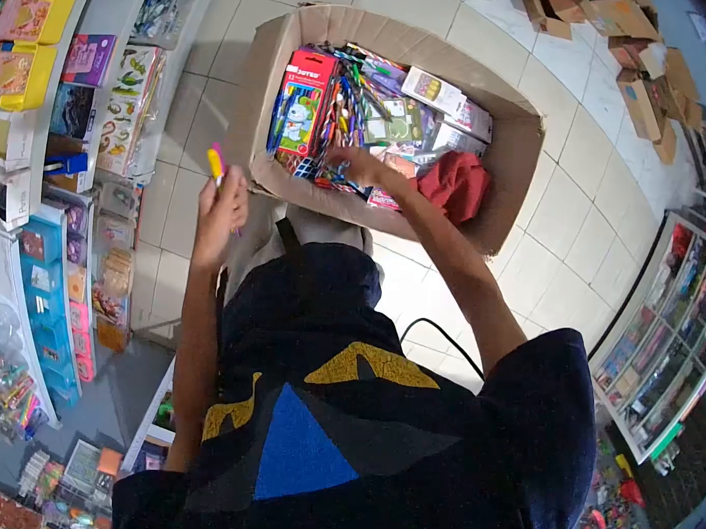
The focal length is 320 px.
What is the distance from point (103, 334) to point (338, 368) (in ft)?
5.058

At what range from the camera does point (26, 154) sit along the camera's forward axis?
1.292 feet

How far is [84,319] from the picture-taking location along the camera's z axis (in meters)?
0.885

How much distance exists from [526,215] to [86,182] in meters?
1.866

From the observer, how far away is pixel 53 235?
1.941ft

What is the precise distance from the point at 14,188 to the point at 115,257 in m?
0.751

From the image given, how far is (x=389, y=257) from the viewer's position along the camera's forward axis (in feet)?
6.130

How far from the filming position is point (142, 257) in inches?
48.66

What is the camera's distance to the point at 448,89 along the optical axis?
1.928 feet

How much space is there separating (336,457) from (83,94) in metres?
1.022

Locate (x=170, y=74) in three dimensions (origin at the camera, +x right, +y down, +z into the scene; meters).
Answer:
(-0.601, -0.693, 0.839)

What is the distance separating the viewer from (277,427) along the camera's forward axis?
224 mm

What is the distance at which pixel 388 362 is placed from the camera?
0.273 m

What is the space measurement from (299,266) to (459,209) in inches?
15.37

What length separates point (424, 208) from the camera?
17.36 inches

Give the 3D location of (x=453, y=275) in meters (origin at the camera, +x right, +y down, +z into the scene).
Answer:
(0.134, 0.014, 0.408)

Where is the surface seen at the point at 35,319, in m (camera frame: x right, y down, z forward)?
(-1.069, 0.187, 0.662)

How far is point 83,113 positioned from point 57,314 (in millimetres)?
640
